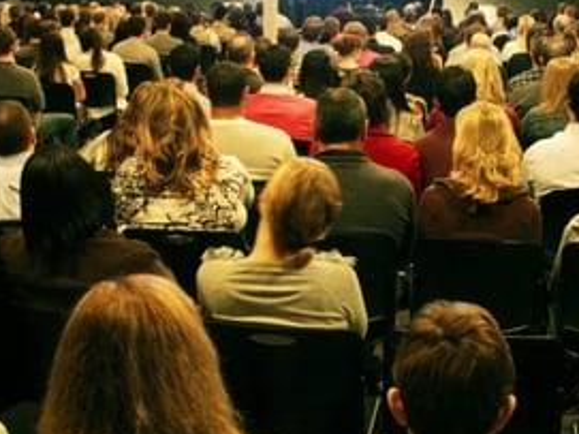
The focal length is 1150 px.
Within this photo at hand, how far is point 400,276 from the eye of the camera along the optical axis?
4.70 metres

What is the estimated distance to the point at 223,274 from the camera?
10.9ft

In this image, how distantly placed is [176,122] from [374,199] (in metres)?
0.80

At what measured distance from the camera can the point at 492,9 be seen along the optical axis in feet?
60.5

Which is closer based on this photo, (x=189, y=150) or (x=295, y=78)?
(x=189, y=150)

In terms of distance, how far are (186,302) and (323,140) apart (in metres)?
2.70

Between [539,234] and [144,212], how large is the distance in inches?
58.9

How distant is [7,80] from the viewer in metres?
8.05

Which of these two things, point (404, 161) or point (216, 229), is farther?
point (404, 161)

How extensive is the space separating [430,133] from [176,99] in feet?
5.35

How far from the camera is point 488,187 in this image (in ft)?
14.2

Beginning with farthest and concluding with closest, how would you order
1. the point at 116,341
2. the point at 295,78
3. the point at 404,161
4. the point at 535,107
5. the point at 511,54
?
the point at 511,54
the point at 295,78
the point at 535,107
the point at 404,161
the point at 116,341

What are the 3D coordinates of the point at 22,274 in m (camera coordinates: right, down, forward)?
(-0.72, 0.16, 3.18)

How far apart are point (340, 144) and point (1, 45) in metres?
4.47

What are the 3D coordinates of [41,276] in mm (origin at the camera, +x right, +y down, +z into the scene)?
(-666, 160, 3150)

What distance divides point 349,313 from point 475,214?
121 centimetres

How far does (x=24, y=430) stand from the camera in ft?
8.89

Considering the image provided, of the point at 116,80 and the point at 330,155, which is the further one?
the point at 116,80

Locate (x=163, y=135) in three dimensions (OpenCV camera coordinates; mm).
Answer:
(-473, -306, 4351)

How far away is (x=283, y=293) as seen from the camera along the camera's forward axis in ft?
10.7

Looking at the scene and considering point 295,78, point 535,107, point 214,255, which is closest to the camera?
point 214,255

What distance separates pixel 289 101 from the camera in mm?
6463

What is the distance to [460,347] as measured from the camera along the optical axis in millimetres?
1959
